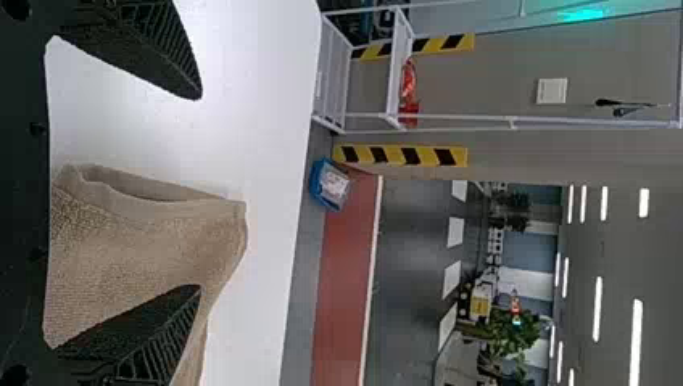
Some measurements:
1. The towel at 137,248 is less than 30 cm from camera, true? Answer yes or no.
yes
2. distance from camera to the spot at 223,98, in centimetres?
It's roughly 31.9 cm from the lens.
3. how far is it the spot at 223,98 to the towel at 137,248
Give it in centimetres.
~15.2 cm
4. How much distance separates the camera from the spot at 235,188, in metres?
It's 0.342 m away.
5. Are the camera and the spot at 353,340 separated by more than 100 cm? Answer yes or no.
yes
